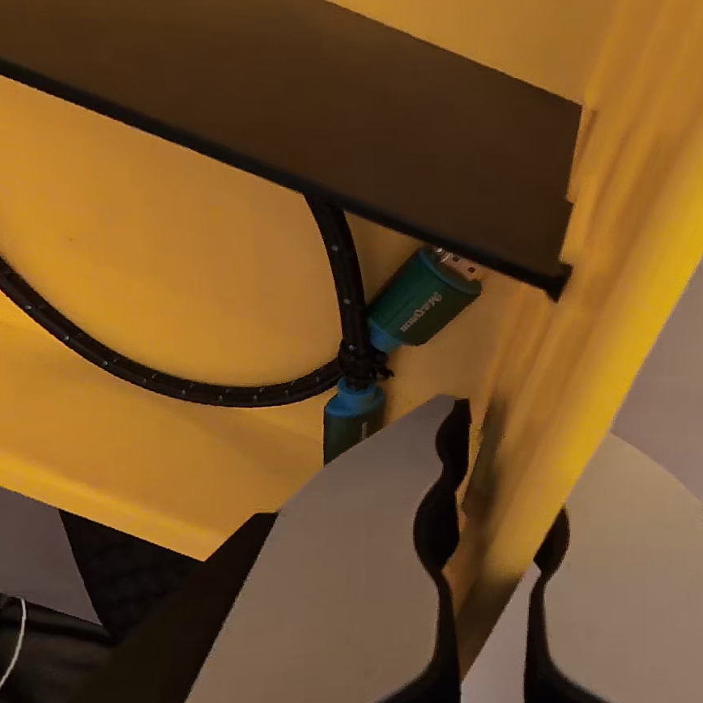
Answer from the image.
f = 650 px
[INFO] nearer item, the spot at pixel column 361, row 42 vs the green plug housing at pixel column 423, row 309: The spot at pixel column 361, row 42
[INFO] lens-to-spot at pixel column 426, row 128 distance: 11.3 cm
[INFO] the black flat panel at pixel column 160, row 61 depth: 11.3 cm
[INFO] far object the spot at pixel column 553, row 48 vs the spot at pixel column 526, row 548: The spot at pixel column 553, row 48
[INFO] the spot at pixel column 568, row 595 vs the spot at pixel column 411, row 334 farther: The spot at pixel column 411, row 334
